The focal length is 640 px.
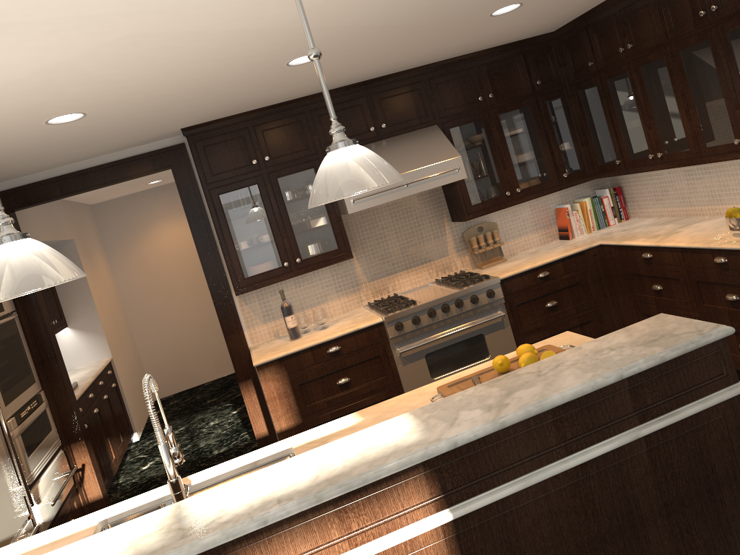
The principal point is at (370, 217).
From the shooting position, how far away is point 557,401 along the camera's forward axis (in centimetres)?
182

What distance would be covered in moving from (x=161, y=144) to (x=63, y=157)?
72 cm

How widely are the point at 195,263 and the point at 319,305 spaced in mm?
3705

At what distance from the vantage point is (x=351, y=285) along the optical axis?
5.08 metres

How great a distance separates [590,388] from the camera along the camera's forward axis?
185 cm

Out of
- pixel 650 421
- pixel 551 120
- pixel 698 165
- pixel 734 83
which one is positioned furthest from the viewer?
pixel 551 120

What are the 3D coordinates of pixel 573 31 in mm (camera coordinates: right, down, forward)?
(1582, -1445, 4963)

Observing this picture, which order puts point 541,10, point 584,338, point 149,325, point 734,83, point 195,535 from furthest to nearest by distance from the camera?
point 149,325 → point 541,10 → point 734,83 → point 584,338 → point 195,535

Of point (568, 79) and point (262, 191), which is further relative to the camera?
point (568, 79)

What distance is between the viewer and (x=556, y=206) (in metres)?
5.48

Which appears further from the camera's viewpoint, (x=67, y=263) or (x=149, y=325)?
(x=149, y=325)

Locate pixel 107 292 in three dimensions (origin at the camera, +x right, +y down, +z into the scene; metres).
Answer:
(-2.99, 0.86, 7.26)

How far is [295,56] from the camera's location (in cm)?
338

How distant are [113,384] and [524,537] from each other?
5.39 meters

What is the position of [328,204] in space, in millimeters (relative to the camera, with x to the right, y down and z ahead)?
(-309, -97, 4747)

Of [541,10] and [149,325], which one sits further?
[149,325]

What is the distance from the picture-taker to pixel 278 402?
433cm

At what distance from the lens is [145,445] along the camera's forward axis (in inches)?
249

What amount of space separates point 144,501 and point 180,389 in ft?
19.7

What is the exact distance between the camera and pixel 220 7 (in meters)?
2.30

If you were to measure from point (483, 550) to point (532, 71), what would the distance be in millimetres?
4082

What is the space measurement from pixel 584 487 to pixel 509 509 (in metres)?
0.24

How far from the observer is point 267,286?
4928mm
